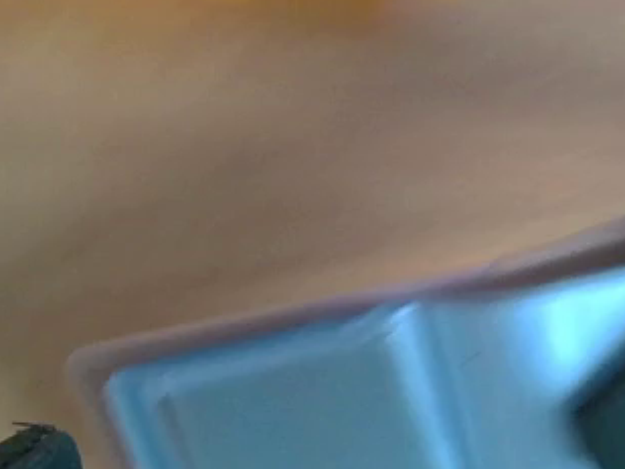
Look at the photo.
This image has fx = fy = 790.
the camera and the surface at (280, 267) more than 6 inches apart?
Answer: yes
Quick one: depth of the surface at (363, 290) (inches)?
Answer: about 12.7 inches
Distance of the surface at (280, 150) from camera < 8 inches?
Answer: no
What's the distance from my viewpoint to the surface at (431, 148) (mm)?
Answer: about 381 millimeters
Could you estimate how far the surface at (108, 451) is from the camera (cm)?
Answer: about 24.1 centimeters
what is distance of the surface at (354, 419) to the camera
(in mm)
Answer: about 171 millimeters
